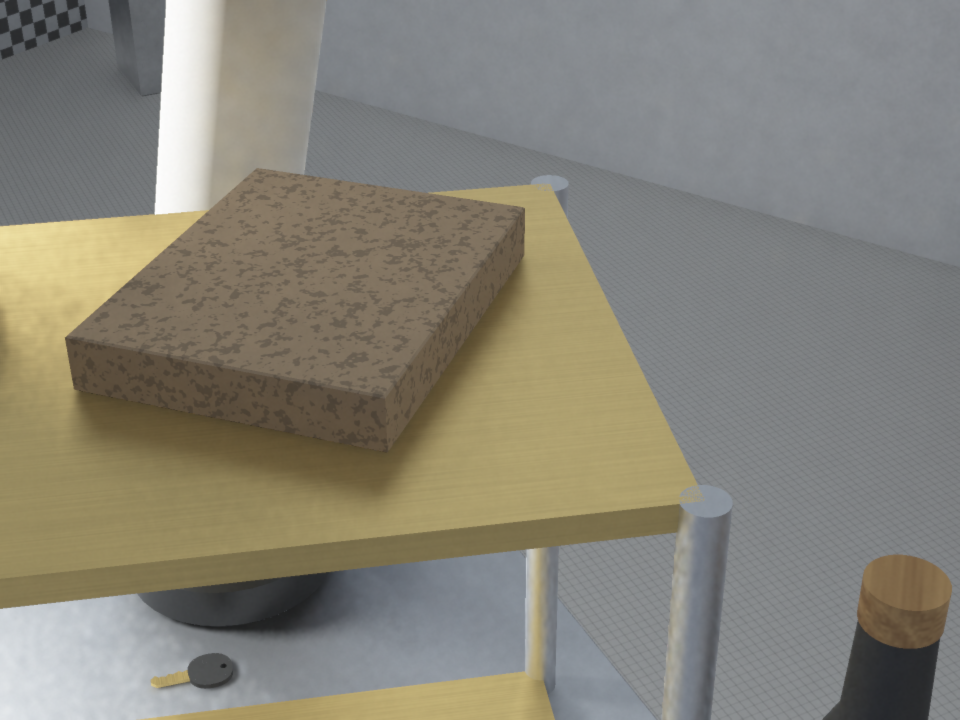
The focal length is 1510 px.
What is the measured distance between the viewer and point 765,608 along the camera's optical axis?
230.8 cm

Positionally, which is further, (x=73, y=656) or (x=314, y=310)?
(x=73, y=656)

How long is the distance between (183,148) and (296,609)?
12.88 inches

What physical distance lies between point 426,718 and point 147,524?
398mm

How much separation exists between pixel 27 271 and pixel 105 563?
213 mm

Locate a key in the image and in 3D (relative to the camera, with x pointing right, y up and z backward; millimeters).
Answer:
[200,672], at (-169, -189, -912)

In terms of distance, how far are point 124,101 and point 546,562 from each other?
3.464 metres

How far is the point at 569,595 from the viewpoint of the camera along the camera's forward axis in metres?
2.337

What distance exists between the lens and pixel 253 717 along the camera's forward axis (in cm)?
86.7

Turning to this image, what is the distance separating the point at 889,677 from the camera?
527 millimetres

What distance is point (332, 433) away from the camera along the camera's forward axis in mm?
543

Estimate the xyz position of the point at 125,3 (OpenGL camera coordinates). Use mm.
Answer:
(-936, 941, -3987)

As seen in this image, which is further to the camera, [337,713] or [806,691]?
[806,691]

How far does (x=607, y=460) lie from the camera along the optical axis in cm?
53.6

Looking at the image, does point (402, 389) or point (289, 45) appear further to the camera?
point (289, 45)

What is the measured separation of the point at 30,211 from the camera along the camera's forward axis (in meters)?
3.495

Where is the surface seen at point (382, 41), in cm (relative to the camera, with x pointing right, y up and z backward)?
(-25.2, 82.4, -390.6)

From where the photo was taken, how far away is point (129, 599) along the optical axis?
97.4cm
